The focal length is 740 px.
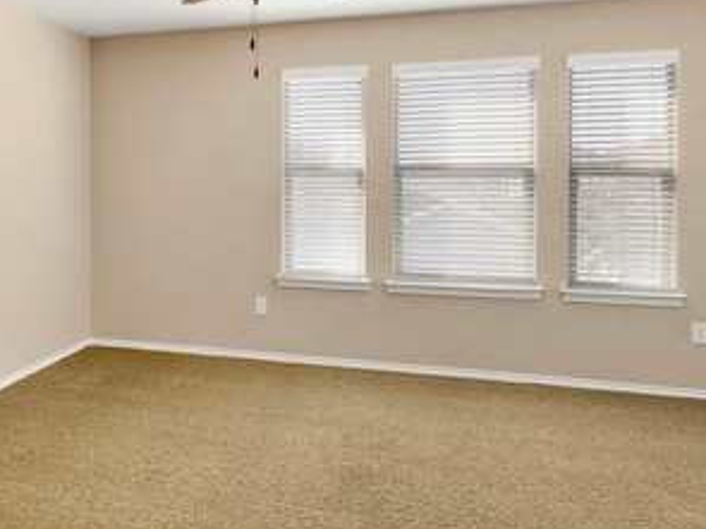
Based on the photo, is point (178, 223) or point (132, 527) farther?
point (178, 223)

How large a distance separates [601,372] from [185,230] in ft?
9.63

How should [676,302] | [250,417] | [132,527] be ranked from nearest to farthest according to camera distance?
[132,527]
[250,417]
[676,302]

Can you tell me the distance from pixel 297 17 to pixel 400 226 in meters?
1.62

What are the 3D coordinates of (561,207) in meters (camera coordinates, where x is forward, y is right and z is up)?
(5.16, 1.29, 0.39)

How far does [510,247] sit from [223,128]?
215cm

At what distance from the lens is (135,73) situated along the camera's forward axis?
211 inches

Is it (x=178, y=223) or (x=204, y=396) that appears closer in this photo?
(x=204, y=396)

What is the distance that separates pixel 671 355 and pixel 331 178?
2366mm

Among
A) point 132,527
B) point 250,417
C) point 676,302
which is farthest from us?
point 676,302

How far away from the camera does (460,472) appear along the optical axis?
145 inches

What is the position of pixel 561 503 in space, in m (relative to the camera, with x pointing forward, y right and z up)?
(3.43, 0.81, -0.97)

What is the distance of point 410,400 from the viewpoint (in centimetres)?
472

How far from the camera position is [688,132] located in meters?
4.99

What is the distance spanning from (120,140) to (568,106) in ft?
10.3

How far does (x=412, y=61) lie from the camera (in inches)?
203

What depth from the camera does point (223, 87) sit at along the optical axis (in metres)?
5.32

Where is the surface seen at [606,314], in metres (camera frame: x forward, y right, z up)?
(5.20, 1.54, -0.29)

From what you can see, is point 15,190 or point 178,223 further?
point 178,223

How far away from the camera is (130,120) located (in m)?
5.41

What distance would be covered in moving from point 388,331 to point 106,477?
101 inches

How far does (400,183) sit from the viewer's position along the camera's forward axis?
17.4 ft

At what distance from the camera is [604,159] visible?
5105mm
